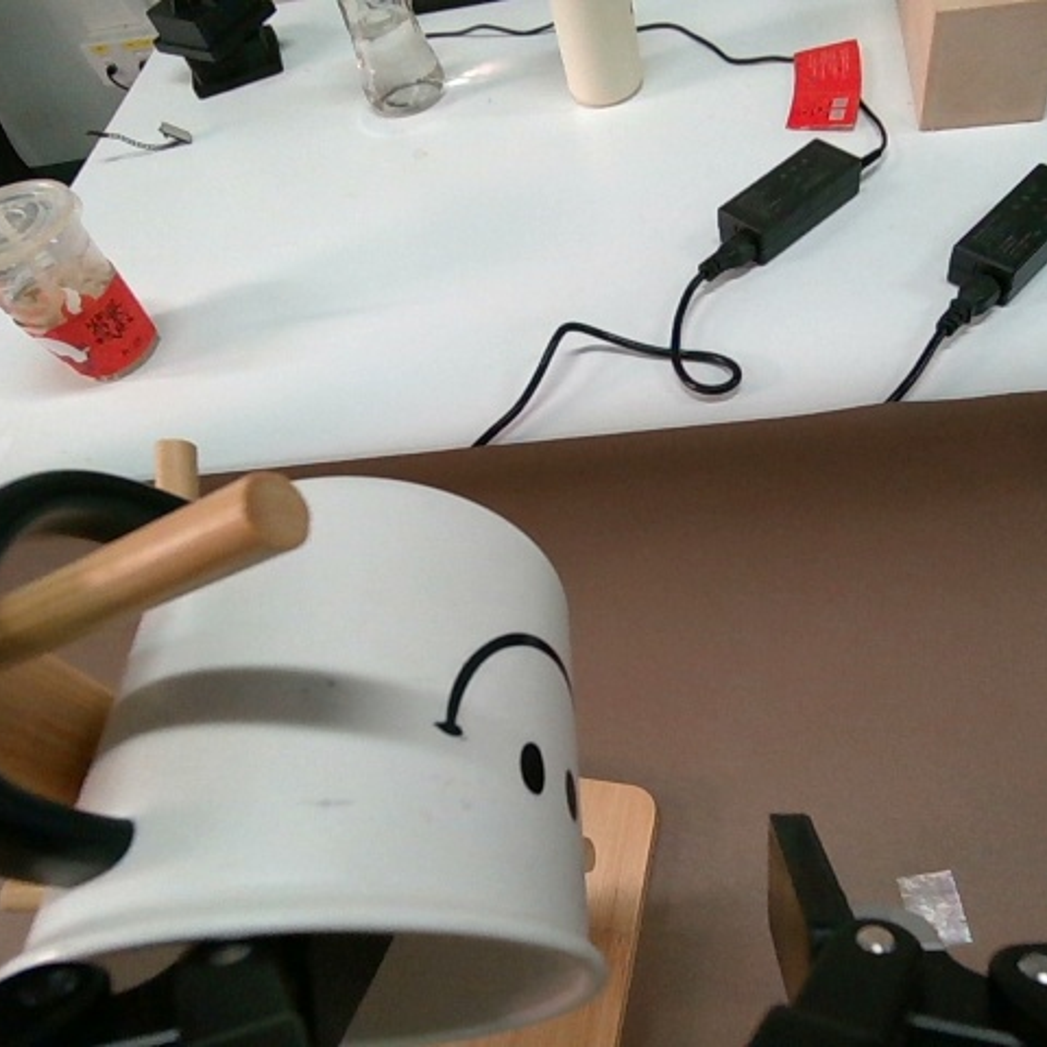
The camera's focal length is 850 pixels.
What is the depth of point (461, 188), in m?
0.71
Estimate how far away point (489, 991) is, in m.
0.17
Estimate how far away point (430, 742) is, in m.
0.13
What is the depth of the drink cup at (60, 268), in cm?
59.1
